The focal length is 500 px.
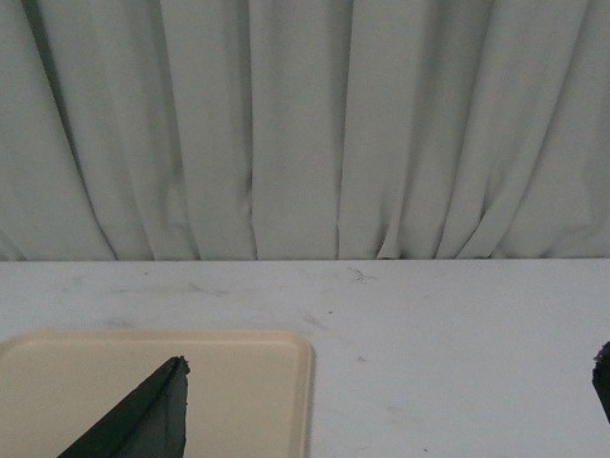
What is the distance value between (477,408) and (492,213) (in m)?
0.237

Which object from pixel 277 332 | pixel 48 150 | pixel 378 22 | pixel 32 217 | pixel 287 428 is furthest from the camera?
pixel 32 217

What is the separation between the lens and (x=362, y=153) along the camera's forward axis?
524 mm

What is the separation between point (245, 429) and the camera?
1.323 ft

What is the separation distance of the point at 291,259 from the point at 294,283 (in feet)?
0.158

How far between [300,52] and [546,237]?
36.4cm

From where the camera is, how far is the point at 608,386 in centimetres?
9.1

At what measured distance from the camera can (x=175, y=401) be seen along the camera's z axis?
92mm

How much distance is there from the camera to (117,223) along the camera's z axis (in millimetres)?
609

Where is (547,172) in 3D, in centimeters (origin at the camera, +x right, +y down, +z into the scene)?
(26.4, -6.2, 53.5)

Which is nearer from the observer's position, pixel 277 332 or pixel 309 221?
pixel 277 332

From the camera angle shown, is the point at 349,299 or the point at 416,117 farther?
the point at 349,299

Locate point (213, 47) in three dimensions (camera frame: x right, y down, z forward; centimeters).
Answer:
(-8.4, -16.9, 47.7)

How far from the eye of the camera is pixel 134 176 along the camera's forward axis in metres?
0.553

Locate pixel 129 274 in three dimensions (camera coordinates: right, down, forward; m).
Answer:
(-0.215, 0.056, 0.623)

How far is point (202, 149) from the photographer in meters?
0.535

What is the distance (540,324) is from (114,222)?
493 millimetres

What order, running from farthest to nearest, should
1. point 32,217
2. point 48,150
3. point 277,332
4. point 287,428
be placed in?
1. point 32,217
2. point 48,150
3. point 277,332
4. point 287,428

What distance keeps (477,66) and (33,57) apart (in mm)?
428

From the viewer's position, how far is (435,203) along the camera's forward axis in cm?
56.7

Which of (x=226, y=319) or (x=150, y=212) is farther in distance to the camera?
(x=150, y=212)

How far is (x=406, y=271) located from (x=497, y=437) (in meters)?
0.245

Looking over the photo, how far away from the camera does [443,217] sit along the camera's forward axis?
0.577 meters
